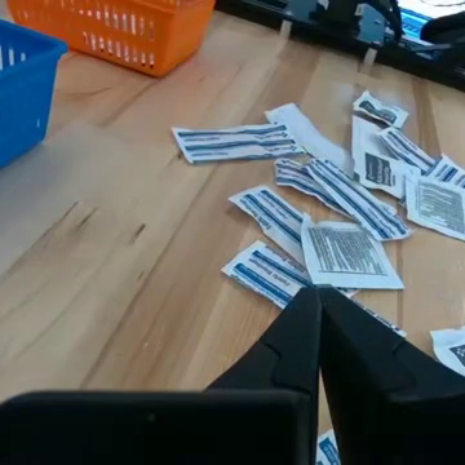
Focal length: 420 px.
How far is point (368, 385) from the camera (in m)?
0.064
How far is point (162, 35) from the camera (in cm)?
31.0
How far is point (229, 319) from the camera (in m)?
0.185
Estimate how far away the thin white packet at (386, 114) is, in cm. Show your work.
Actual size ≈ 4.7 cm
Edge pixels: (358, 99), (403, 123)
Size in the image = √((403 − 358)² + (123 − 99)²) = 51 px
Distance = focal length × actual size ÷ size in the image = 420 × 4.7 ÷ 51 = 38.7 cm
